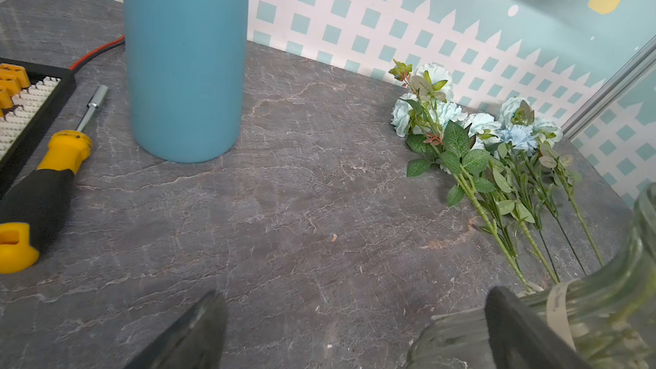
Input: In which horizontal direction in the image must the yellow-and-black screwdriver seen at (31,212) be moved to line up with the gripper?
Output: right
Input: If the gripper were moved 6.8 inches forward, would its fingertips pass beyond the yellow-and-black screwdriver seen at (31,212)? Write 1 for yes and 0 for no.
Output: 1
